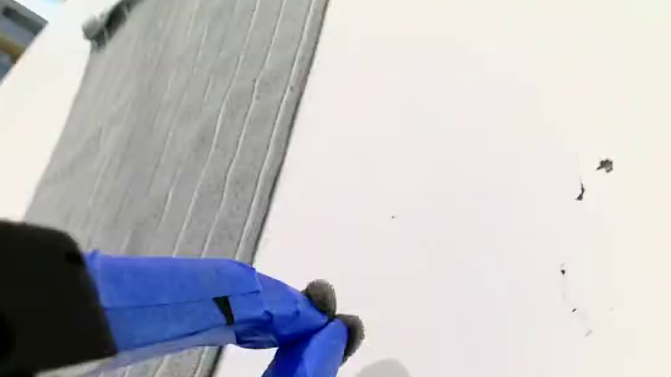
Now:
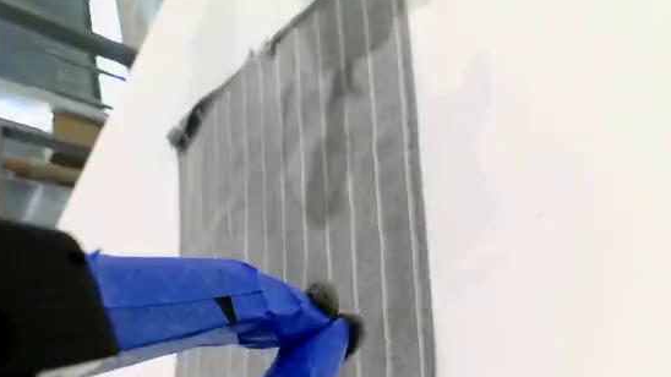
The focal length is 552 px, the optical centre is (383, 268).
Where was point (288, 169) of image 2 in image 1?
[170, 86]
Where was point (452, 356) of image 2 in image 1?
[233, 363]
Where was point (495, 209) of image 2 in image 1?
[346, 191]
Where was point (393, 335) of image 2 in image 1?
hidden
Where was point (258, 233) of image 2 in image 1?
[116, 151]
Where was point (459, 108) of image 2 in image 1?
[359, 57]
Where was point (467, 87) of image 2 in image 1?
[375, 34]
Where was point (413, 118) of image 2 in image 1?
[309, 57]
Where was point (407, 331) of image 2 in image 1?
hidden
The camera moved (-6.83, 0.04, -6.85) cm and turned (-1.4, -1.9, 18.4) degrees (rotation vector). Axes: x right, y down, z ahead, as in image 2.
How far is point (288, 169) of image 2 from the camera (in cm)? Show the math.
Match in image 1: (170, 86)
Lens distortion: small
With the camera's turn undone = (170, 86) rotated by (1.4, 1.9, -18.4) degrees = (141, 147)
Shift in x = 141 − 288 = -147 px
Pixels from centre = 141 − 383 = -242 px
Depth = (focal length × move right − pixels from centre × move ahead) / shift = (552 × (-6.83) − (-242) × (-6.85)) / (-147) = (-3770.16 − 1657.7) / (-147) = -5427.86 / (-147) = 36.9 cm
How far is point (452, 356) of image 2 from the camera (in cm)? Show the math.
Match in image 1: (233, 363)
Lens distortion: small
With the camera's turn undone = (233, 363) rotated by (1.4, 1.9, -18.4) degrees = (288, 388)
Shift in x = 288 − 452 = -164 px
Pixels from centre = 288 − 383 = -95 px
Depth = (focal length × move right − pixels from centre × move ahead) / shift = (552 × (-6.83) − (-95) × (-6.85)) / (-164) = (-3770.16 − 650.75) / (-164) = -4420.91 / (-164) = 27.0 cm
